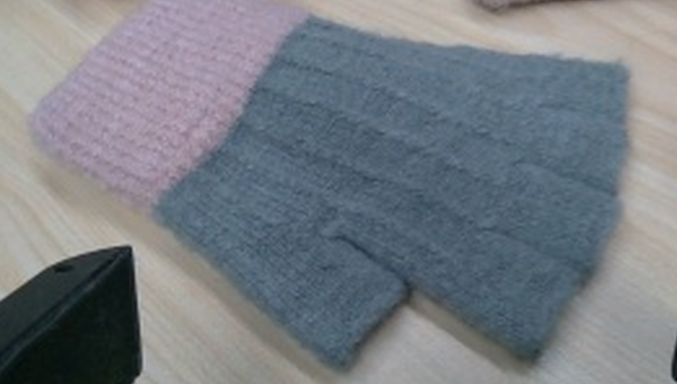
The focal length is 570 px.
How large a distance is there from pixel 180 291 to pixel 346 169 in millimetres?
54

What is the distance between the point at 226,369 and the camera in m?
0.133

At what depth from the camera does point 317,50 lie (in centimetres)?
16.9

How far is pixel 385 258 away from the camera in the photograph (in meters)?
0.140

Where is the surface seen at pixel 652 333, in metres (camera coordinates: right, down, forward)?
(0.074, 0.033, 0.129)

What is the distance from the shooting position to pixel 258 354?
0.134 metres

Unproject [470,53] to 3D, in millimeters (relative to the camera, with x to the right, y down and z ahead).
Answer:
(41, -42, 174)

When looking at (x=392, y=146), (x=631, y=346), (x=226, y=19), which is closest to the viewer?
(x=631, y=346)

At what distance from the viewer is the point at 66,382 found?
0.068 metres

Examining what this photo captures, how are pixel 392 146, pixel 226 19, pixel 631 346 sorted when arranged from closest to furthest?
pixel 631 346 → pixel 392 146 → pixel 226 19

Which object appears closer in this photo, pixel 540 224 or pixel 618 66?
pixel 540 224

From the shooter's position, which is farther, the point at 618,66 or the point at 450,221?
the point at 618,66

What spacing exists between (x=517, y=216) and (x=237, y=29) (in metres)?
0.100

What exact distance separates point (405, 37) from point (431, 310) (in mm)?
98

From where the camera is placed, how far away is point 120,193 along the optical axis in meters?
0.157

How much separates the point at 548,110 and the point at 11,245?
0.508ft

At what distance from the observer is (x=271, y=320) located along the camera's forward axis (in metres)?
0.139

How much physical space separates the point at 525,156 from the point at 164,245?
100mm

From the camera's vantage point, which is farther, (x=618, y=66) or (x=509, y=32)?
(x=509, y=32)

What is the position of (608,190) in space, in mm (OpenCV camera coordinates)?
(70, 0, 145)

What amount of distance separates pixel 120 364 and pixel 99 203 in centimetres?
9.2

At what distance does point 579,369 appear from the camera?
0.412 feet

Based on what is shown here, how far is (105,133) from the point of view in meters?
0.158
